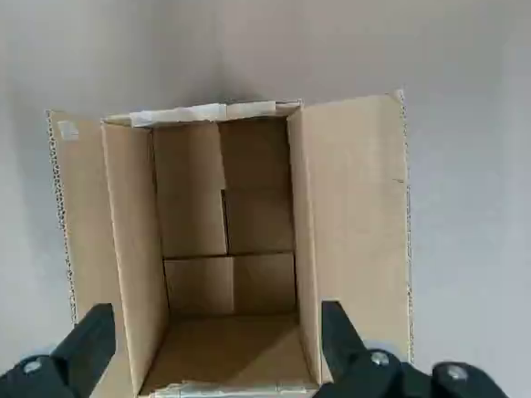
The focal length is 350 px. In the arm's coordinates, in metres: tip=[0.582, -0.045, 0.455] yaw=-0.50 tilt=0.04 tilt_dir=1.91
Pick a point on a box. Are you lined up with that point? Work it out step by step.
Box: at (213, 220)
Where the gripper would land: (244, 189)
Offset right in the picture ≈ -0.052 m
Offset up in the picture ≈ -0.052 m
Picture right, in the arm's axes = (cos(yaw), sin(yaw)) = (cos(-0.50), sin(-0.50)) = (0.878, -0.479)
Picture up, in the arm's axes = (-sin(yaw), cos(yaw)) = (0.479, 0.878)
Move = offset right * picture right + offset up * picture up = -0.052 * (0.878, -0.479) + (-0.052) * (0.479, 0.878) = (-0.071, -0.021) m
Target = tip + move = (0.582, -0.045) + (-0.071, -0.021) = (0.511, -0.066) m
Distance to move = sqrt((-0.071)^2 + (-0.021)^2) = 0.074 m
Lined up (within 0.02 m)? 0.074 >= 0.02, so no
